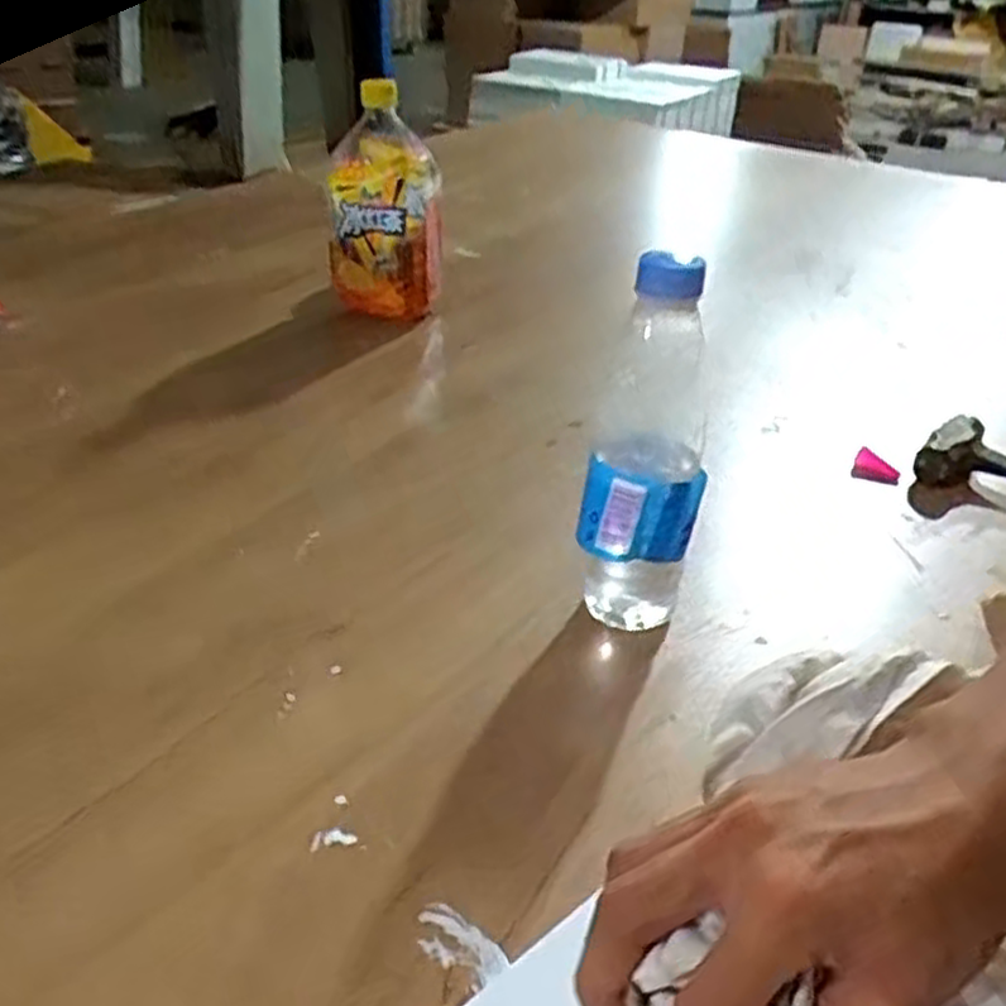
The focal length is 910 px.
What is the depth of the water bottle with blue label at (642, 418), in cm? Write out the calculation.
Edge pixels: (687, 259), (618, 631)
Real size ≈ 19.4 cm
Size in the image = sqrt((687 - 618)^2 + (631 - 259)^2) = 378 px
Distance from the camera = focal length * real size / size in the image = 910 * 19.4 / 378 = 46.7 cm
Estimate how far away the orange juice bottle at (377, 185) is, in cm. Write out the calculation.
Edge pixels: (385, 78), (383, 318)
Real size ≈ 22.0 cm
Size in the image = sqrt((385 - 383)^2 + (318 - 78)^2) = 240 px
Distance from the camera = focal length * real size / size in the image = 910 * 22.0 / 240 = 83.4 cm
